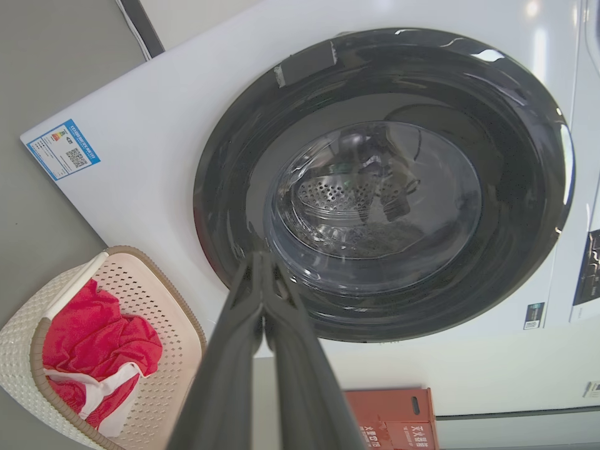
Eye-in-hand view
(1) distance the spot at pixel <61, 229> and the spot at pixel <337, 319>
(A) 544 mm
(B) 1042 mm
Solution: (A) 544 mm
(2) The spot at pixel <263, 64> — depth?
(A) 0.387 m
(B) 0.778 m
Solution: (A) 0.387 m
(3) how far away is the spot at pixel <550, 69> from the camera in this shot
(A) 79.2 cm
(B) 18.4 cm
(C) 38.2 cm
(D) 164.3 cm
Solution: (C) 38.2 cm
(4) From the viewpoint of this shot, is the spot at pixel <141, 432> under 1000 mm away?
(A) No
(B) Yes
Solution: (B) Yes
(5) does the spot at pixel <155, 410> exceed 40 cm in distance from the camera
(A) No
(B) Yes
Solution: (B) Yes
